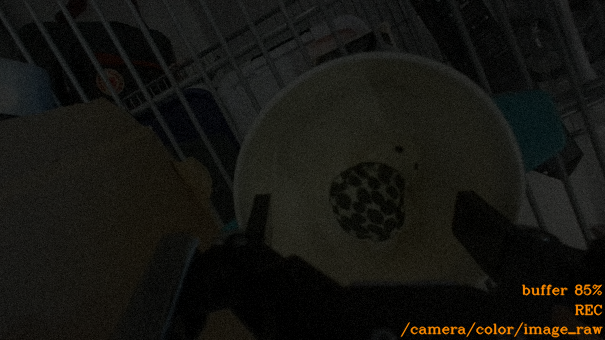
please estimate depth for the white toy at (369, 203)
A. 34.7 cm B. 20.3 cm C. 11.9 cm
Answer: B.
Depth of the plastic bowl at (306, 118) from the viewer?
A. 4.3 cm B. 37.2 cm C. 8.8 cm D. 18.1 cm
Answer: D.
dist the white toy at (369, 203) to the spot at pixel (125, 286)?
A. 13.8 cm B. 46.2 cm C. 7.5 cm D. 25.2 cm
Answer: A.
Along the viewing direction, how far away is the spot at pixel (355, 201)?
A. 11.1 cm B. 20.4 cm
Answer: B.
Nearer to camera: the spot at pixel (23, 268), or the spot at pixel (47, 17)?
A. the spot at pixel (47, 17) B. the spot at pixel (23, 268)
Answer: B.
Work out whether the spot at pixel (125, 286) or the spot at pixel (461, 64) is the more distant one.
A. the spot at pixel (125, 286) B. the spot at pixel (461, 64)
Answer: B.
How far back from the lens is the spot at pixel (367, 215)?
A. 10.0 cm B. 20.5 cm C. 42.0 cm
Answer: B.
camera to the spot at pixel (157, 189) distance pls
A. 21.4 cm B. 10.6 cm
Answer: A.
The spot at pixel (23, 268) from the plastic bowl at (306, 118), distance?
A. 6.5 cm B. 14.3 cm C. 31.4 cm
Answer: B.
